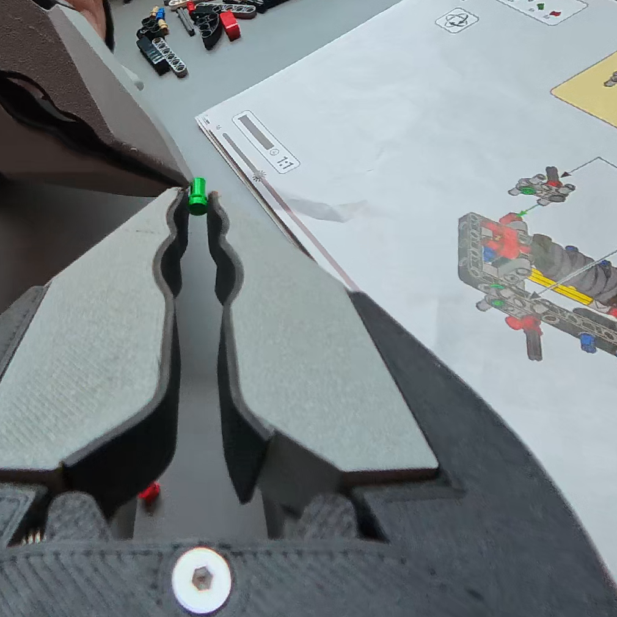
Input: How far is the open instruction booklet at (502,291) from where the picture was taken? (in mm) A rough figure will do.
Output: The open instruction booklet at (502,291) has a depth from the camera of 191 mm.
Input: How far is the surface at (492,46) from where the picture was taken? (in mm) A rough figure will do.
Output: The surface at (492,46) has a depth from the camera of 254 mm.
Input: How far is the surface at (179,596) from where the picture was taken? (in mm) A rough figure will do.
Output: The surface at (179,596) has a depth from the camera of 52 mm.
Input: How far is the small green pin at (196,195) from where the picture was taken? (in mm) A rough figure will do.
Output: The small green pin at (196,195) has a depth from the camera of 135 mm.
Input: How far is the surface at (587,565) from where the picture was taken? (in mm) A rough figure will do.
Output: The surface at (587,565) has a depth from the camera of 68 mm.
